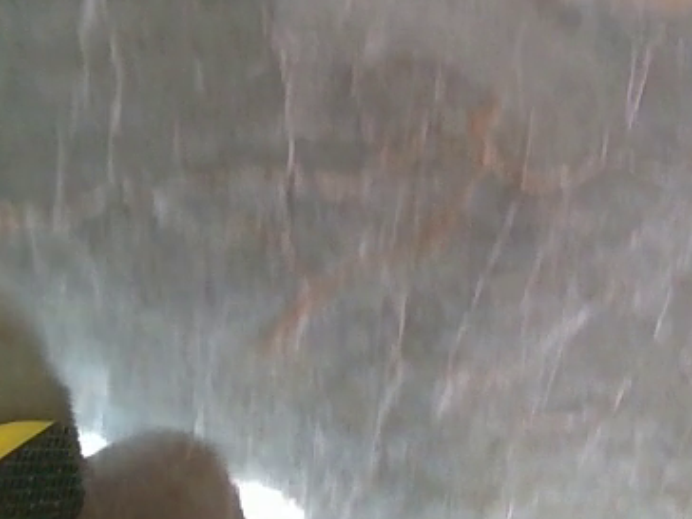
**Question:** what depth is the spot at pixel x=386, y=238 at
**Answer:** About 4 inches.

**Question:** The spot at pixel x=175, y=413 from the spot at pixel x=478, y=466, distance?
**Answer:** It's about 2 inches.

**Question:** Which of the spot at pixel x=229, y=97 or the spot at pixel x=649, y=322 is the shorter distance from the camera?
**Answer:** Closer: the spot at pixel x=229, y=97

